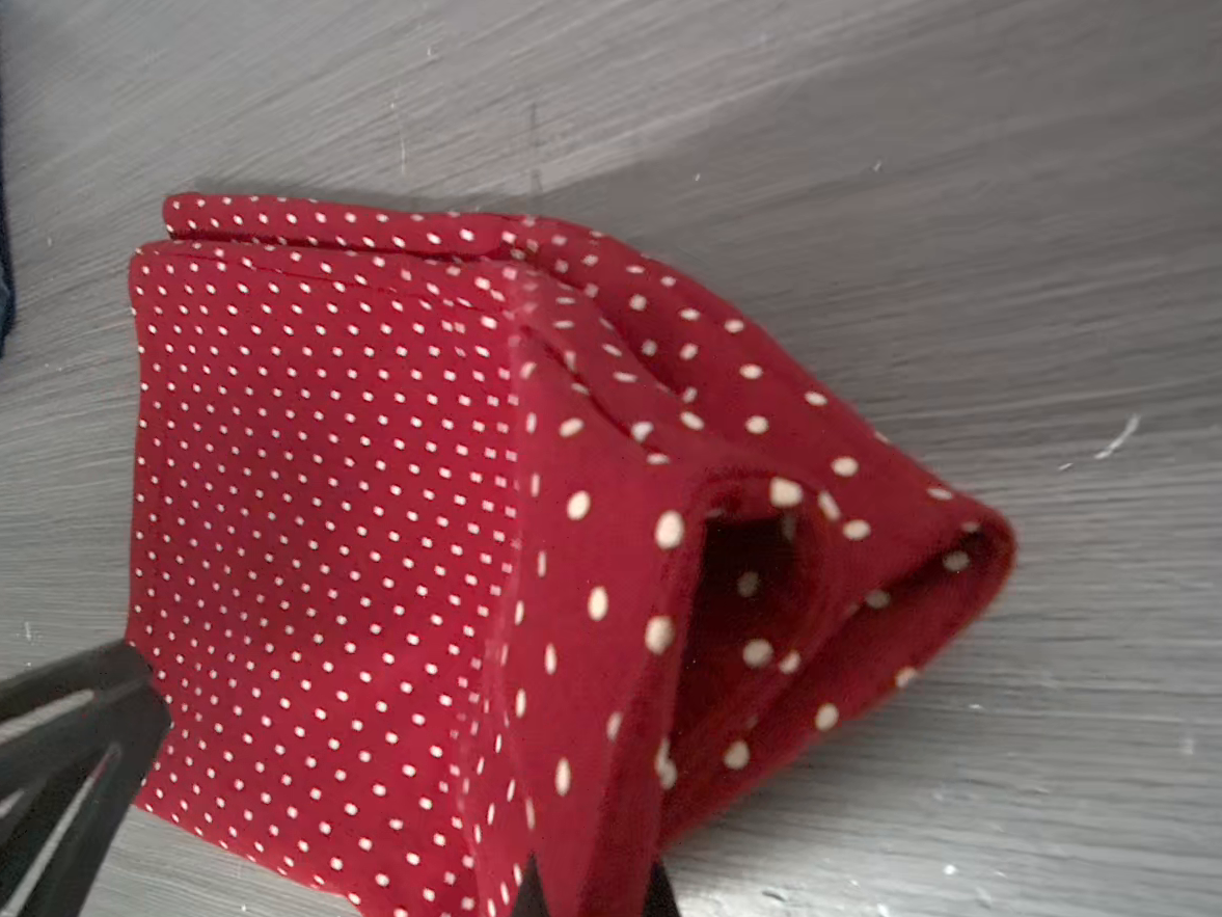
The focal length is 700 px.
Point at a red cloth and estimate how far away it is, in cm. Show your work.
Position in the image: (431, 396)
Endpoints: (289, 877), (661, 265)
Span in pixels = sqrt((661 - 289)^2 + (877 - 265)^2) = 716 px
True span: about 25.4 cm
Depth = focal length * true span / span in pixels = 700 * 25.4 / 716 = 24.8 cm
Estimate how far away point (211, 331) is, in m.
0.306
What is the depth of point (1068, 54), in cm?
17.6
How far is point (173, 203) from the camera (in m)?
0.324
